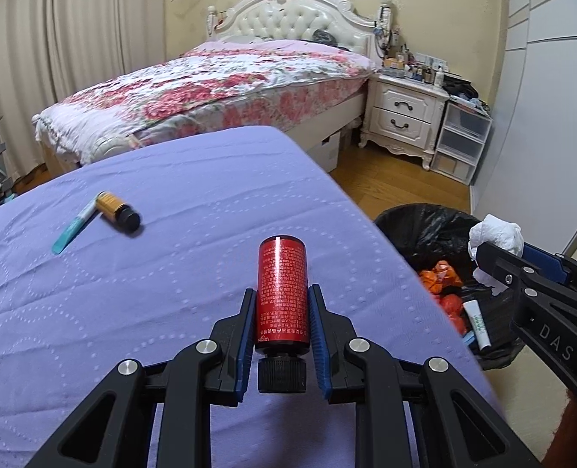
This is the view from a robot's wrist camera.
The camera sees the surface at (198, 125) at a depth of 23.6 inches.
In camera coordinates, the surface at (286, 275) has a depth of 4.4 inches.
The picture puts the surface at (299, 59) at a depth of 47.0 inches.
